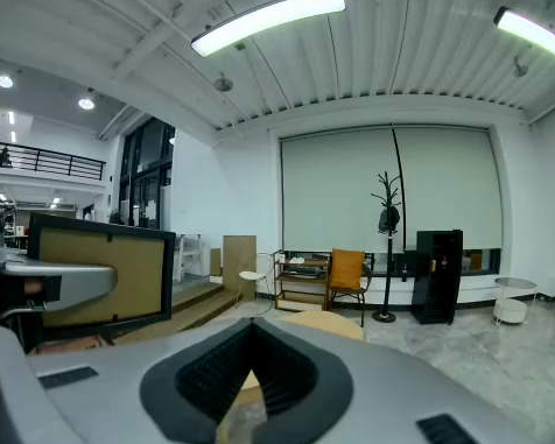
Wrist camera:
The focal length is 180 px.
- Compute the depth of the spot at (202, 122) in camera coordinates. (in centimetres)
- 266.2 centimetres
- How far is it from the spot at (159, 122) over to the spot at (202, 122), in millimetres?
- 3280 millimetres
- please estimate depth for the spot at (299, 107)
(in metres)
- 2.550 metres
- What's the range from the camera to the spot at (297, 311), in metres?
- 2.239 metres
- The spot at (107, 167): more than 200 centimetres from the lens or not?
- yes
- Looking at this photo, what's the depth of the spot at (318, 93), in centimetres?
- 224.6 centimetres
